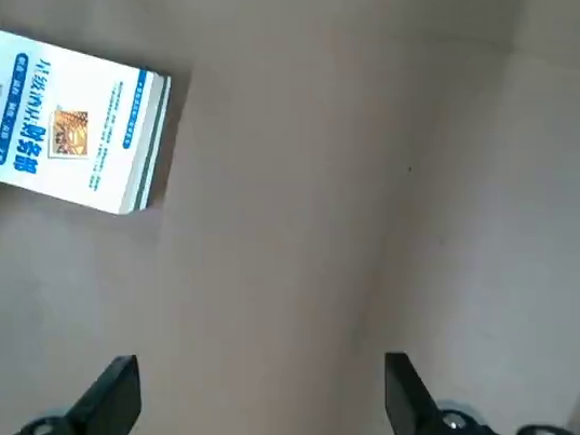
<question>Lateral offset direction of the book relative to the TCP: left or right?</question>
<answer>left</answer>
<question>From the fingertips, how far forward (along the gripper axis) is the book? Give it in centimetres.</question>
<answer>33.4</answer>
